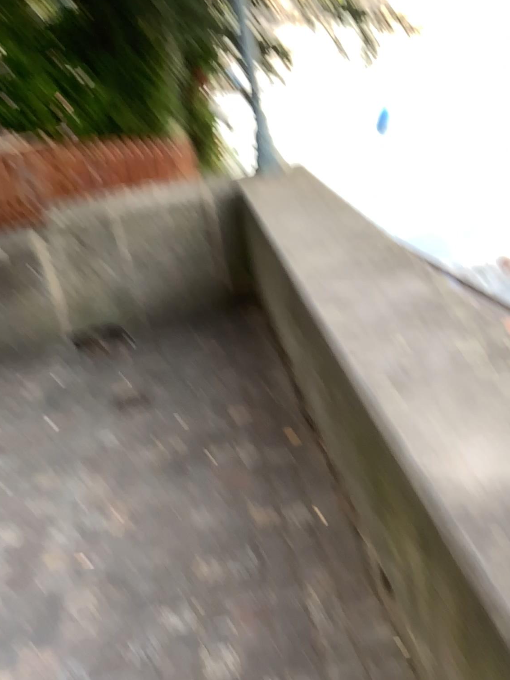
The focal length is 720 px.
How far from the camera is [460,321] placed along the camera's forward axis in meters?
1.91

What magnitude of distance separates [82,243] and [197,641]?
2.88 m

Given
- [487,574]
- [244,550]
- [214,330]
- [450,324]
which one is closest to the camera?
[487,574]

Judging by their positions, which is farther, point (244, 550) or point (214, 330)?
point (214, 330)

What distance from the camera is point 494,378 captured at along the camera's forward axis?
1609 millimetres

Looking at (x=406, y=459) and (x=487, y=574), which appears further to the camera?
(x=406, y=459)

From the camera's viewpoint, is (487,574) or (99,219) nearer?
(487,574)

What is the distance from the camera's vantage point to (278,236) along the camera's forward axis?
300cm

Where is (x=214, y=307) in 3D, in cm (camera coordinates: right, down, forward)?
(-26, -20, 458)

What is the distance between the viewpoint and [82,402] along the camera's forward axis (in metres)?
3.69

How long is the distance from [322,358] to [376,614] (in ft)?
2.41

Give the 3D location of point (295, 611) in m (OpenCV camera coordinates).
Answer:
(0.12, 0.78, 2.04)

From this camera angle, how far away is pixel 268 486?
2.65 metres

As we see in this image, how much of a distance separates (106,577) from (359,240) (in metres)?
1.54

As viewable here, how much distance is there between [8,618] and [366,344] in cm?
142

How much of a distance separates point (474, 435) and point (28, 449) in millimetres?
2399

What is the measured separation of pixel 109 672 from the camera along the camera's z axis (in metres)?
1.96

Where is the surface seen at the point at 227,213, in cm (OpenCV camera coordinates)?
(-16, -76, 436)

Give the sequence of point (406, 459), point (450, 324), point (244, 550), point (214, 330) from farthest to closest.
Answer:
1. point (214, 330)
2. point (244, 550)
3. point (450, 324)
4. point (406, 459)

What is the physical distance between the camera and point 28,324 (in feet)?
14.6

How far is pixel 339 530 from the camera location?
2329 millimetres

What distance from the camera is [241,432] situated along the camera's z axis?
3.07 meters

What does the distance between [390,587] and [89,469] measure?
155cm
